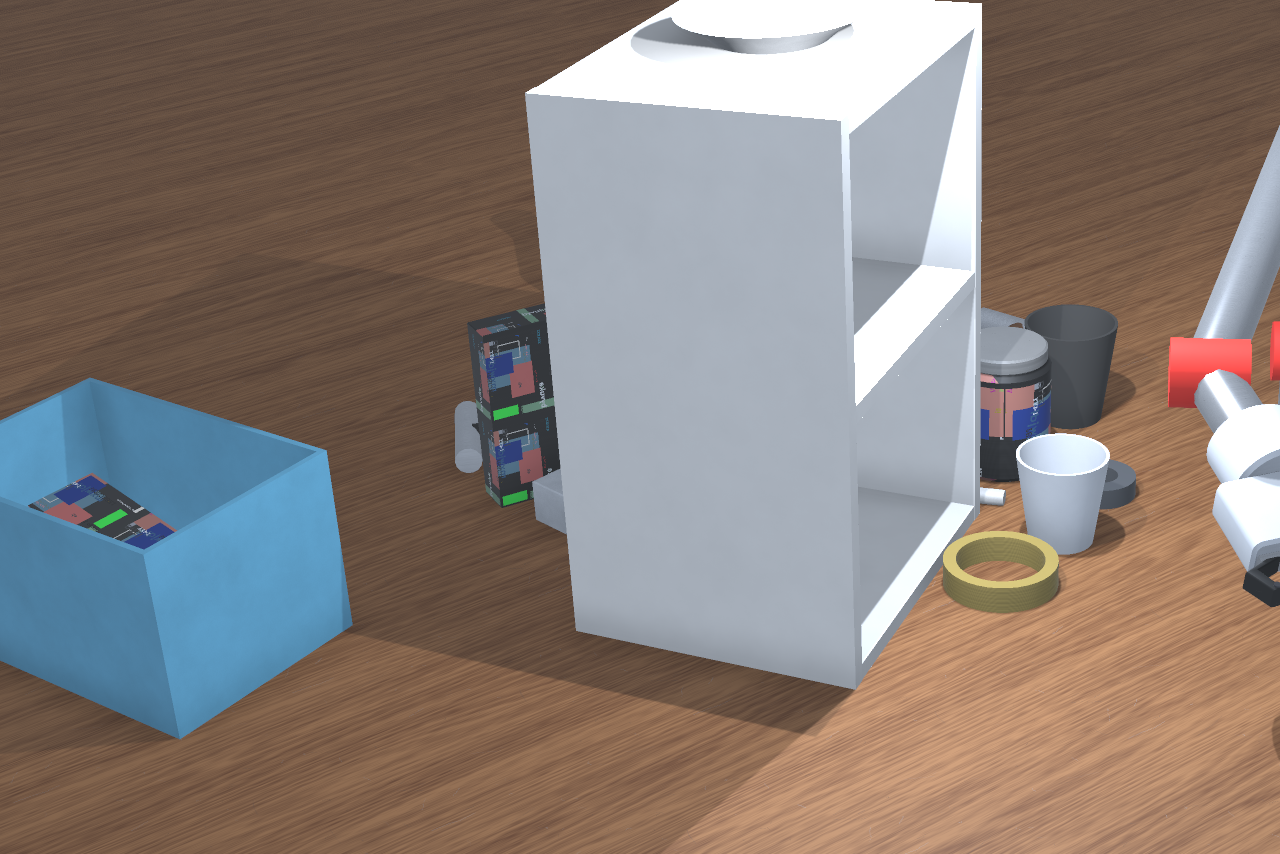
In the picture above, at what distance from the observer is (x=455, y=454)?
2.063 meters

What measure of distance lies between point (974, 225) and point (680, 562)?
1.266 ft

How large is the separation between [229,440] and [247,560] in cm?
15.4

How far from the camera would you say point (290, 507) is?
172.4 cm

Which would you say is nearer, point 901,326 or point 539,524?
point 901,326

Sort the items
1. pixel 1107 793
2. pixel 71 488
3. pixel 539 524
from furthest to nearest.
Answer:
pixel 539 524, pixel 71 488, pixel 1107 793

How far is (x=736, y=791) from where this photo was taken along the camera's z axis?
1566 mm

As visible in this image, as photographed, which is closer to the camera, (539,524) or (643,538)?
(643,538)

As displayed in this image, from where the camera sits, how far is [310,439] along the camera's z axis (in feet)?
7.069

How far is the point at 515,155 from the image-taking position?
2.922 metres

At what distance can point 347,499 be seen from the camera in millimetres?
2030

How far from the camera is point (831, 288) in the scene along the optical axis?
60.20 inches

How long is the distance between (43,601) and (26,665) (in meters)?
0.090

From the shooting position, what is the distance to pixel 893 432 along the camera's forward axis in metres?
1.909

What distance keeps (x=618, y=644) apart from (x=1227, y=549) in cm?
54.1

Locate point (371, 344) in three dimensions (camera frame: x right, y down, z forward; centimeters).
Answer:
(-30.2, -9.3, 236.4)

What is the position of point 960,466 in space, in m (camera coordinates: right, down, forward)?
(0.289, 0.036, 1.893)
